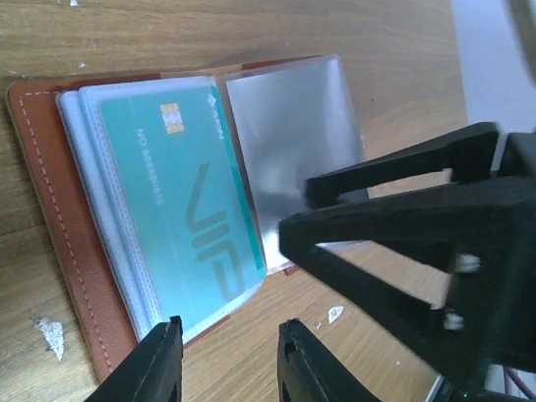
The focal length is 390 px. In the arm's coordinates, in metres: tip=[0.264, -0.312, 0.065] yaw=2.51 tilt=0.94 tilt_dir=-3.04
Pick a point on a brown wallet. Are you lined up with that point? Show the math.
Brown wallet: pixel (100, 309)
Spot straight below the gripper: (117, 321)
Offset right in the image: about -0.006 m
Offset up in the image: about 0.004 m
Image right, in the arm's axes = (cos(yaw), sin(yaw)) = (cos(2.51), sin(2.51)) = (-0.807, 0.590)
Image up, in the arm's axes = (-sin(yaw), cos(yaw)) = (-0.590, -0.807)
Move = offset right * image right + offset up * image up = -0.006 * (-0.807, 0.590) + 0.004 * (-0.590, -0.807) = (0.002, -0.007) m
Goal = tip + move = (0.264, -0.312) + (0.002, -0.007) = (0.266, -0.319) m
Distance to move = sqrt(0.002^2 + (-0.007)^2) = 0.007 m
Lined up (within 0.02 m)? 0.007 < 0.02, so yes
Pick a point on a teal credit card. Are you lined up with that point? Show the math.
Teal credit card: pixel (172, 149)
Spot straight below the gripper: (117, 321)
Offset right in the image: about 0.014 m
Offset up in the image: about 0.061 m
Image right, in the arm's axes = (cos(yaw), sin(yaw)) = (cos(2.51), sin(2.51)) = (-0.807, 0.590)
Image up, in the arm's axes = (-sin(yaw), cos(yaw)) = (-0.590, -0.807)
Move = offset right * image right + offset up * image up = 0.014 * (-0.807, 0.590) + 0.061 * (-0.590, -0.807) = (-0.047, -0.041) m
Goal = tip + move = (0.264, -0.312) + (-0.047, -0.041) = (0.217, -0.353) m
Distance to move = sqrt((-0.047)^2 + (-0.041)^2) = 0.062 m
Lined up (within 0.02 m)? 0.062 >= 0.02, so no
